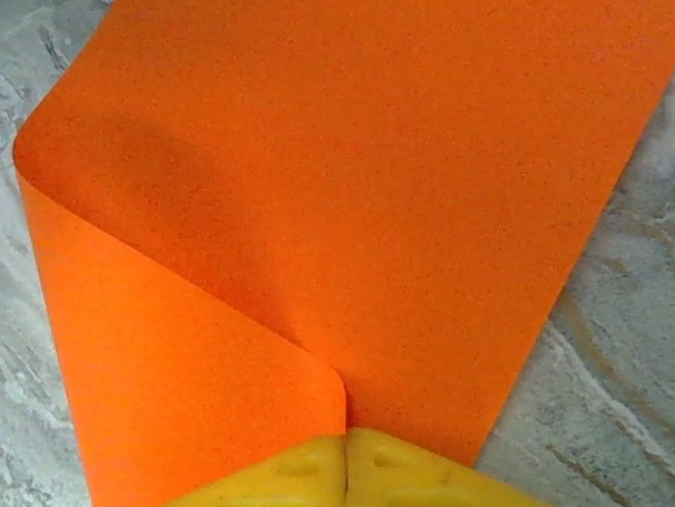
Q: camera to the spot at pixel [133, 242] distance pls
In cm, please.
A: It's roughly 11.1cm from the lens.
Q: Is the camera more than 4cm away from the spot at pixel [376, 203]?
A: Yes.
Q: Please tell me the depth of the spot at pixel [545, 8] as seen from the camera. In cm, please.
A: About 8.5cm from the camera.
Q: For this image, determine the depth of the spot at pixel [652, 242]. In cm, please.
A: The depth is 8.1cm.
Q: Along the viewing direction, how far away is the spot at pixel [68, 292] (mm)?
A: That's 117mm.
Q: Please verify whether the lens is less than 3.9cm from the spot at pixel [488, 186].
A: No.
